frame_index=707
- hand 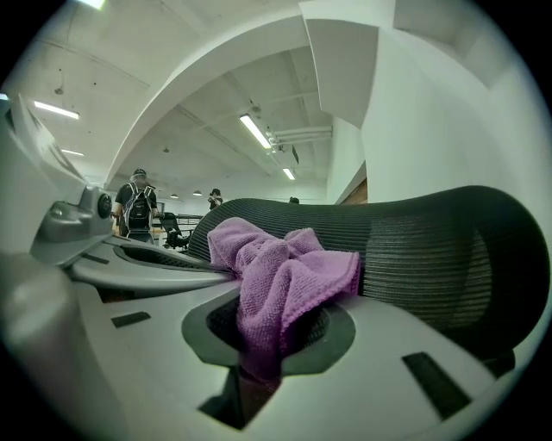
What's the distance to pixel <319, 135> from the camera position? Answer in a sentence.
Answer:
In camera coordinates, pixel <319, 135> has a depth of 227 centimeters.
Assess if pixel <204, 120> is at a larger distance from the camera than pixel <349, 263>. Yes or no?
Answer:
yes
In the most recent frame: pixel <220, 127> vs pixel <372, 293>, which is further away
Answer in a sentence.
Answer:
Between pixel <372, 293> and pixel <220, 127>, the one that lies farther from the camera is pixel <220, 127>.
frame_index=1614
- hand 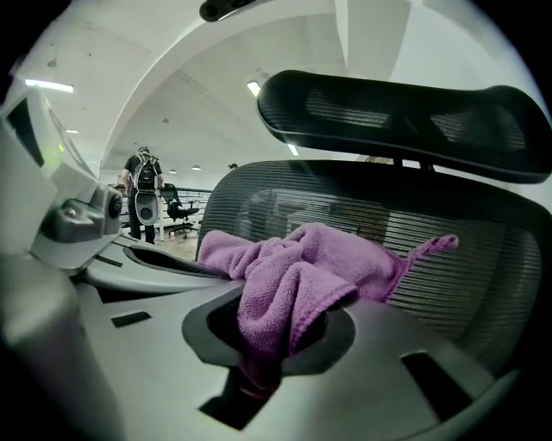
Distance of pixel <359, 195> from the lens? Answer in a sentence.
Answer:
From the viewpoint of this photo, pixel <359, 195> is 12 centimeters away.
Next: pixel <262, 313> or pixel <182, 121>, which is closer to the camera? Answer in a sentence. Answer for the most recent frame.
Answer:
Comparing pixel <262, 313> with pixel <182, 121>, the nearer to the camera is pixel <262, 313>.
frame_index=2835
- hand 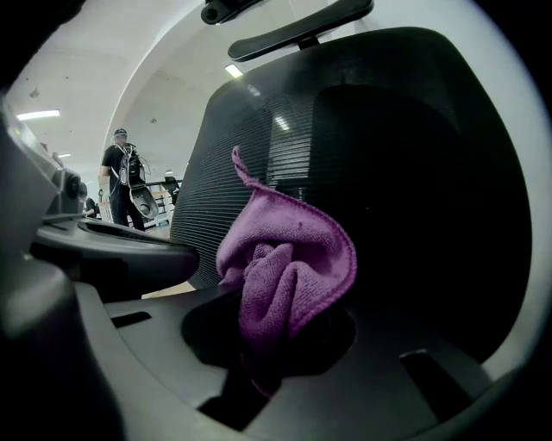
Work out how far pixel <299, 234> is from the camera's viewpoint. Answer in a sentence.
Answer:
Relative to the camera, pixel <299, 234> sits at a depth of 8 centimeters.
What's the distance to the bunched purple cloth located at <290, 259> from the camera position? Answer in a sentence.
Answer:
Along the camera's viewing axis, the bunched purple cloth located at <290, 259> is 8 centimeters out.
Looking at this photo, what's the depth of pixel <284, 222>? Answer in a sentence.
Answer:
The image puts pixel <284, 222> at a depth of 9 centimeters.
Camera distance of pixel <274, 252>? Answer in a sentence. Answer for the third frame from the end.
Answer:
Pixel <274, 252> sits 9 centimeters from the camera.
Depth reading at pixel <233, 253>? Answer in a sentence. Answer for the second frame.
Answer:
The distance between the camera and pixel <233, 253> comes out to 11 centimeters.
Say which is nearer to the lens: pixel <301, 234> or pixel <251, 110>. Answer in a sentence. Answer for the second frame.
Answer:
For pixel <301, 234> versus pixel <251, 110>, closer to the camera is pixel <301, 234>.
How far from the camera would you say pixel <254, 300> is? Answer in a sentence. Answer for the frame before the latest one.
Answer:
Looking through the camera, pixel <254, 300> is about 7 centimeters away.
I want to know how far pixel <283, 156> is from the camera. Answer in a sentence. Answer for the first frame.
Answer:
The estimated depth of pixel <283, 156> from the camera is 336 centimeters.
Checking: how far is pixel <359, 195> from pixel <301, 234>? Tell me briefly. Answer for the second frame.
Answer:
Straight-line distance, pixel <359, 195> to pixel <301, 234>: 7 centimeters.
